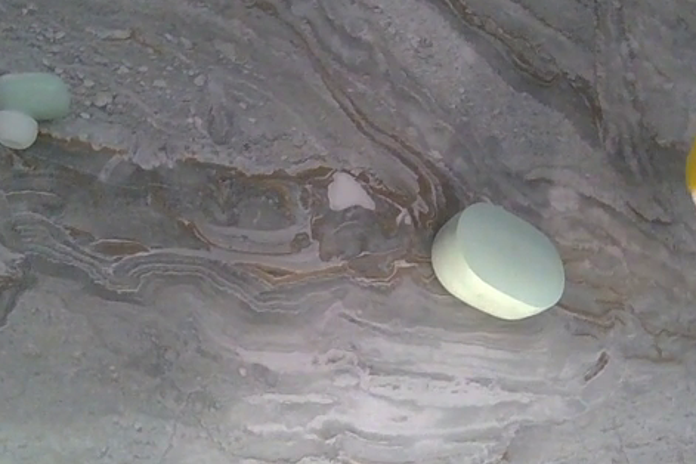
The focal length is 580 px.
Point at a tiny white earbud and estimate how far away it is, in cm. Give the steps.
Position in the image: (15, 129)
Edges: (14, 111), (14, 148)
Apparent span = 148 − 111 = 37 px
Actual span ≈ 1.1 cm
Depth = focal length × actual span ÷ apparent span = 580 × 1.1 ÷ 37 = 17.2 cm
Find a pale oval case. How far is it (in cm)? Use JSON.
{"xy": [497, 262], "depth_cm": 23.7}
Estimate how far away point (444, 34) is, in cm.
30.4
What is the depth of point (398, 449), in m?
0.22
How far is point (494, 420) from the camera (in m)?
0.24
